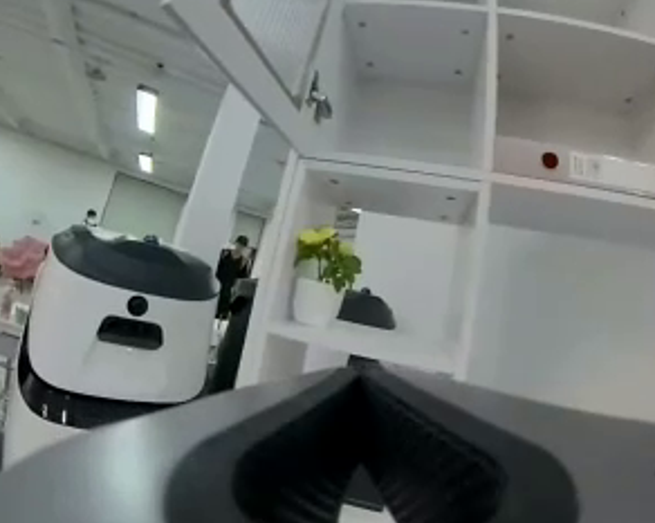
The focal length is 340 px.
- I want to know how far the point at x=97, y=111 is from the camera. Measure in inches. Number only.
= 142.1
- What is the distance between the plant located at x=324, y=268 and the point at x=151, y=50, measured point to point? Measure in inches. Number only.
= 113.9
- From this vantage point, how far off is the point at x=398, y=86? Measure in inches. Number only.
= 27.9
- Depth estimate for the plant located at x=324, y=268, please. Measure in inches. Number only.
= 20.2
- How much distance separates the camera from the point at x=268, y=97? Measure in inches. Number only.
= 14.6
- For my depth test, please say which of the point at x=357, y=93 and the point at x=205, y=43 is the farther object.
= point at x=357, y=93
